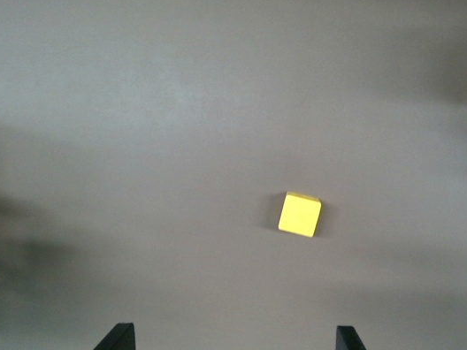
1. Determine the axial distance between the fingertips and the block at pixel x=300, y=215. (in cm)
30.9
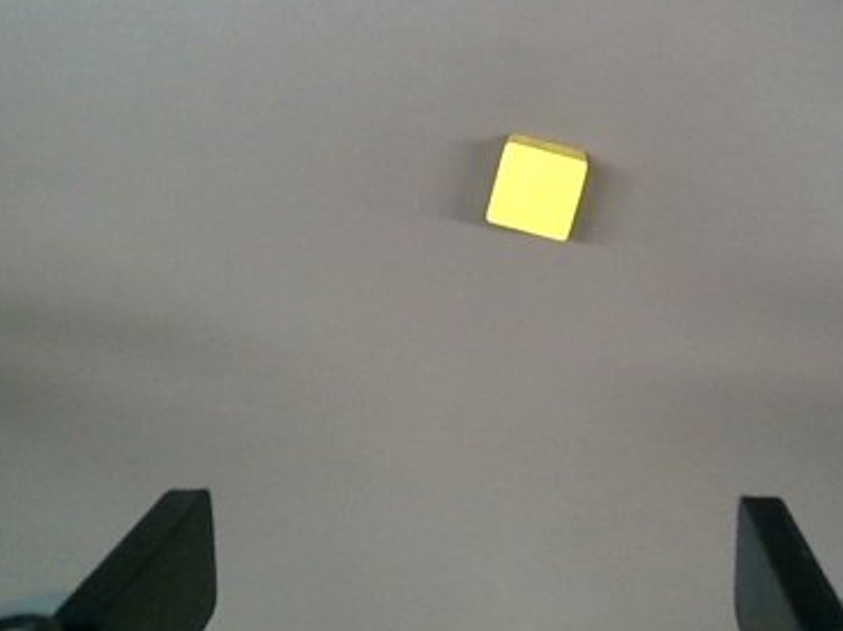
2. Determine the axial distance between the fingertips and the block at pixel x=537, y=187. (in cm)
36.3
